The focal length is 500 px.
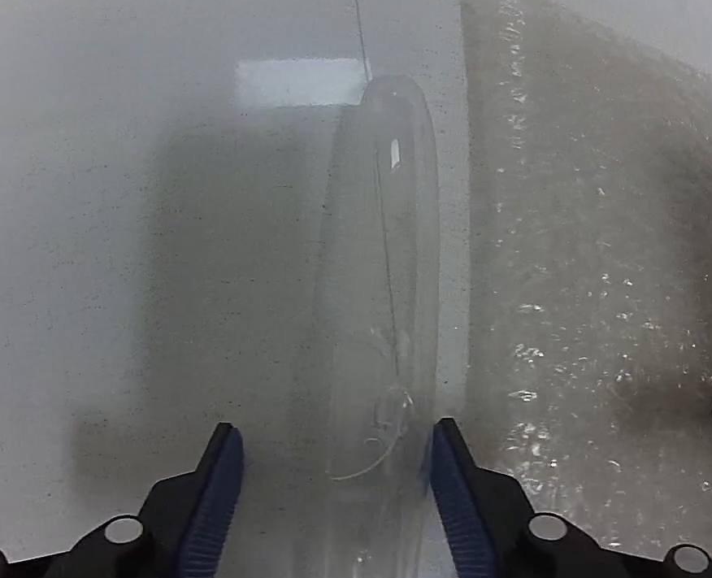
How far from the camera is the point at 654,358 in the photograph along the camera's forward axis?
0.461ft

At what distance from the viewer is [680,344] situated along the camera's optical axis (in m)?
0.14

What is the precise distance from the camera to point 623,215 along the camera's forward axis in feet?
0.50

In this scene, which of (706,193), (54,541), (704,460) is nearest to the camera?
(54,541)

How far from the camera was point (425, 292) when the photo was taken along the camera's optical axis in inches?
5.45

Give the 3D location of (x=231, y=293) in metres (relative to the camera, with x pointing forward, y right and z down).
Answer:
(0.133, -0.034, 0.001)

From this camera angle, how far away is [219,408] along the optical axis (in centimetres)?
12.4

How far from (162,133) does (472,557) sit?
0.14 m

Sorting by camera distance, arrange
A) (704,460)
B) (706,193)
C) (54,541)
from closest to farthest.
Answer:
1. (54,541)
2. (704,460)
3. (706,193)

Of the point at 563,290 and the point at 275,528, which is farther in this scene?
the point at 563,290

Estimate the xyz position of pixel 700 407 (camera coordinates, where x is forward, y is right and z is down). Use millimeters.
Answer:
(139, 119, 38)

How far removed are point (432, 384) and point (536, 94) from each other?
109mm

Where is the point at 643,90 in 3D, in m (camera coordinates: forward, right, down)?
(0.174, 0.121, -0.084)

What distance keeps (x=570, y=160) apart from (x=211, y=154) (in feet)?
0.38

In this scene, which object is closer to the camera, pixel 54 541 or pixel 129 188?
pixel 54 541

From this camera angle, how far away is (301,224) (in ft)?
0.46

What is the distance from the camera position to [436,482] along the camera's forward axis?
4.38 inches

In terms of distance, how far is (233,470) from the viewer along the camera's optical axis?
108 millimetres

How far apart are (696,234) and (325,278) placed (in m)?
0.14

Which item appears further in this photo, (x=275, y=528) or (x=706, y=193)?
(x=706, y=193)

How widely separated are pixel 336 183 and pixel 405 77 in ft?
0.16

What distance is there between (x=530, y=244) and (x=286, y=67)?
98mm

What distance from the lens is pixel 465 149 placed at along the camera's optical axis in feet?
0.50
